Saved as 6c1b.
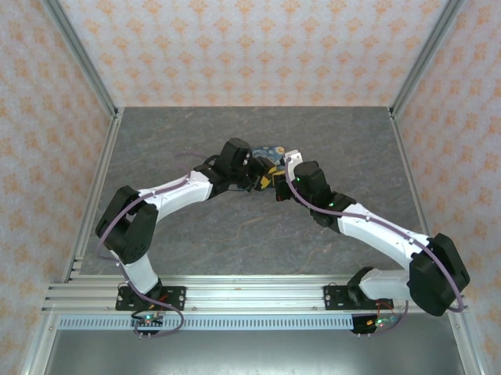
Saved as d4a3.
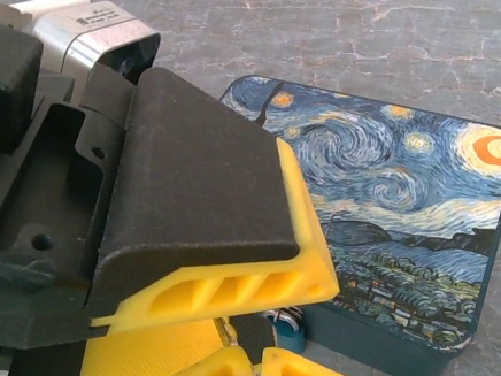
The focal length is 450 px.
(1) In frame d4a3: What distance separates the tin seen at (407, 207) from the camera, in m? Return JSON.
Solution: {"result_m": 0.217}
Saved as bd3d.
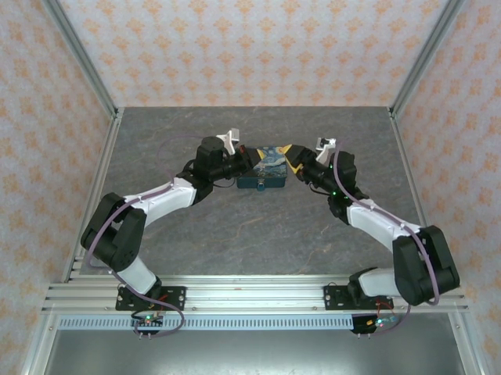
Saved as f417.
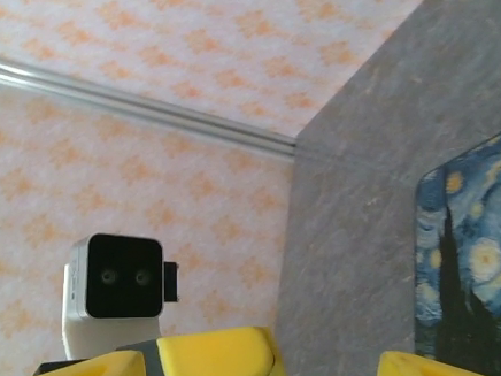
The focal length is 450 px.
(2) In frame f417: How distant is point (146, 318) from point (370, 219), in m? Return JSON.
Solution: {"result_m": 0.341}
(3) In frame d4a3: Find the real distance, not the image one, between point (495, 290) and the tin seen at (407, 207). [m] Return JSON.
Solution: {"result_m": 0.095}
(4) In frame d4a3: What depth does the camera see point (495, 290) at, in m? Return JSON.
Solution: {"result_m": 0.259}
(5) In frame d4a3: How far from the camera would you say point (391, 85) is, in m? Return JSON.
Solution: {"result_m": 0.373}
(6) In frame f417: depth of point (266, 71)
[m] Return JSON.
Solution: {"result_m": 0.713}
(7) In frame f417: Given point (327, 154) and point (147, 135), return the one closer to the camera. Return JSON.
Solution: {"result": "point (327, 154)"}
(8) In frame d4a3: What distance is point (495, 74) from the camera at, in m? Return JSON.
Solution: {"result_m": 0.360}
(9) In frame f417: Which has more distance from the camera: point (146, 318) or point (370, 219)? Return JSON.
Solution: {"result": "point (370, 219)"}
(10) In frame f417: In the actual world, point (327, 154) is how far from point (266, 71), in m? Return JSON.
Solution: {"result_m": 0.163}
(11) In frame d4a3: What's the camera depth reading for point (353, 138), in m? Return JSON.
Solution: {"result_m": 0.249}
